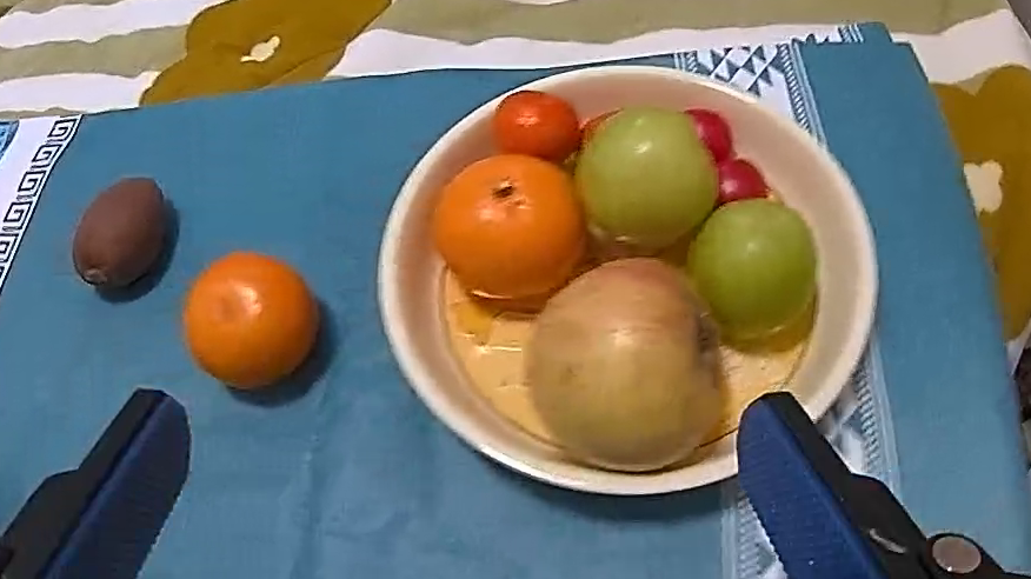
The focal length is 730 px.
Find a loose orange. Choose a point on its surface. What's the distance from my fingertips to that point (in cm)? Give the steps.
Where the fingertips would meet: at (463, 403), depth ≈ 12.9 cm
Loose orange: at (253, 318), depth ≈ 27.9 cm
Ahead = object depth - fingertip depth = 27.9 - 12.9 = 15.0 cm
Right of the fingertips ≈ -8.2 cm
Down from the fingertips ≈ 0.9 cm
Straight-line distance = sqrt(ahead^2 + right^2 + down^2) = sqrt(15.0^2 + (-8.2)^2 + 0.9^2) = 17.1 cm
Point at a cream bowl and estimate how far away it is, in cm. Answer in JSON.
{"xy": [851, 224], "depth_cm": 26.3}
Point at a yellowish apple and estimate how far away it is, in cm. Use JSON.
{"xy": [627, 361], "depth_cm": 20.6}
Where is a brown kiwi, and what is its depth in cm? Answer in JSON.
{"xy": [118, 230], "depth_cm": 33.5}
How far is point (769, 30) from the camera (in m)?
0.63
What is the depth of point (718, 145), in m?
0.30
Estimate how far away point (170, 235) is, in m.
0.37
